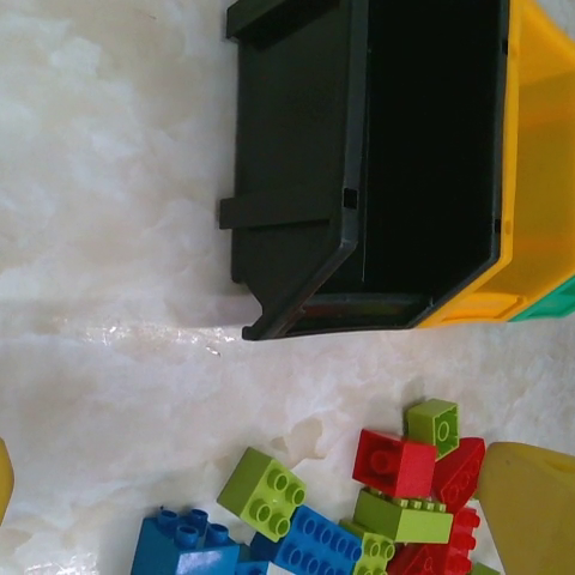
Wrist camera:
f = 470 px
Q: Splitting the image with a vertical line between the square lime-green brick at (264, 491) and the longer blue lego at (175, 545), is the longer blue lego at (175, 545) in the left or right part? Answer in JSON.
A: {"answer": "left"}
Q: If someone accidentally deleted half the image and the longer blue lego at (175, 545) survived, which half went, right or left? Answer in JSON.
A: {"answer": "right"}
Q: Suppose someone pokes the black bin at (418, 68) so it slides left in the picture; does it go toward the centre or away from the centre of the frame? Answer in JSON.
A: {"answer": "toward the centre"}
